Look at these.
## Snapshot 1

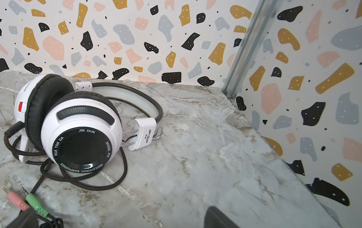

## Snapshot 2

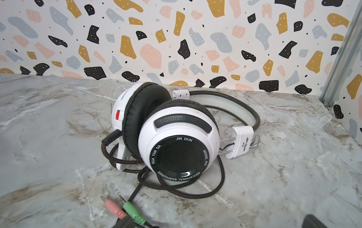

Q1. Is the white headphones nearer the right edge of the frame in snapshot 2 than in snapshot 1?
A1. Yes.

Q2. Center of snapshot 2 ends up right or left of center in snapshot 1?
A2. Left.

